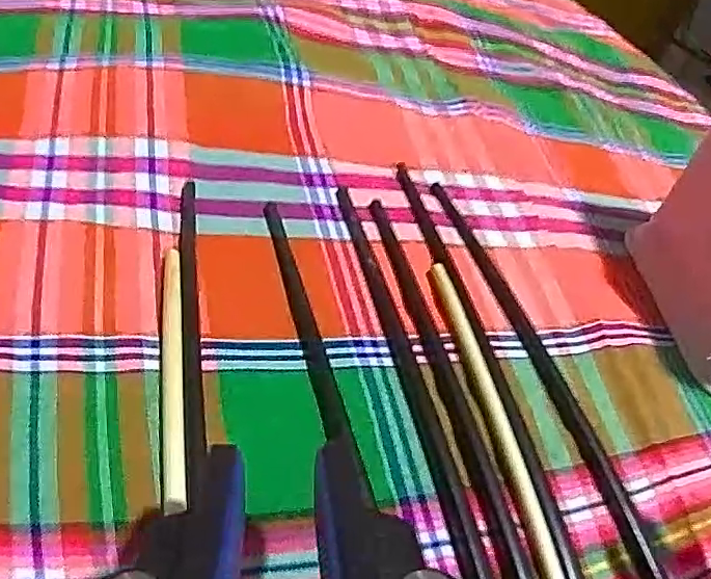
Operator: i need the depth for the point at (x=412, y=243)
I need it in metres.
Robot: Its depth is about 0.232 metres.
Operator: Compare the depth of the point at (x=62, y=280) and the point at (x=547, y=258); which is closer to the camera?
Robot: The nearer one is the point at (x=62, y=280).
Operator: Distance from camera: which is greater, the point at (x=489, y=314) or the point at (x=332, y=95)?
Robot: the point at (x=332, y=95)
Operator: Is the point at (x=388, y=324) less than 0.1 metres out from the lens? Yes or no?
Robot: no
